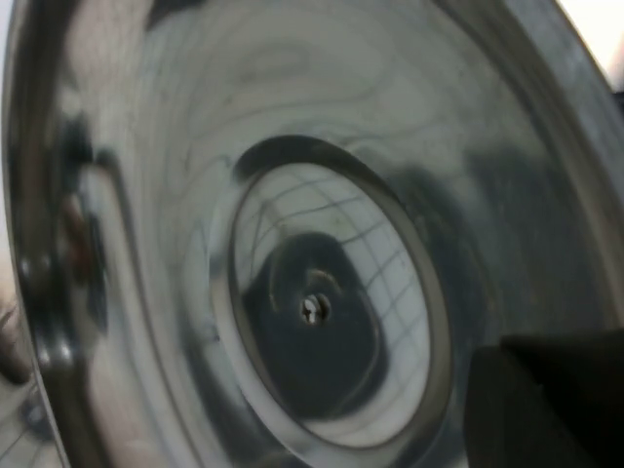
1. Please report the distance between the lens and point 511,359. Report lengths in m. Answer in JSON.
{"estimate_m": 0.103}
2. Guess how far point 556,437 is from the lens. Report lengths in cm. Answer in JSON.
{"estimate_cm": 7.8}
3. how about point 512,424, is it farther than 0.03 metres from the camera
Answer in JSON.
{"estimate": true}
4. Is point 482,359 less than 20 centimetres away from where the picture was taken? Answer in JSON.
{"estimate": true}
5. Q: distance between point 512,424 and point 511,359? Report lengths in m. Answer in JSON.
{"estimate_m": 0.022}
